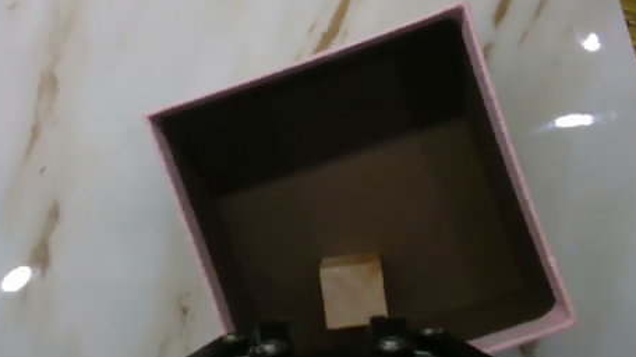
- measured distance the spot at pixel (327,2) to the spot at pixel (154,3) (m): 0.092
- the spot at pixel (170,253) depth from viewpoint (m): 0.343
- the spot at pixel (593,144) → the spot at pixel (151,96) length (m): 0.237
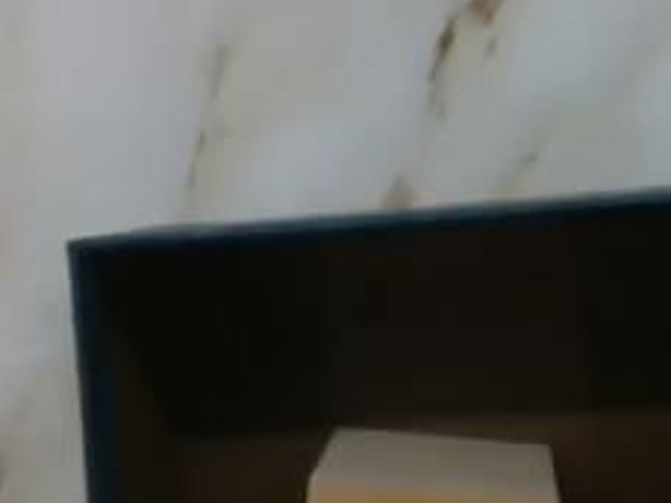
- measured distance the spot at pixel (278,183) to the spot at pixel (416,80) (m): 0.048
- the spot at pixel (463,495) depth from viewpoint (m): 0.307
- the spot at pixel (360,45) → the spot at pixel (463,495) length (m): 0.130
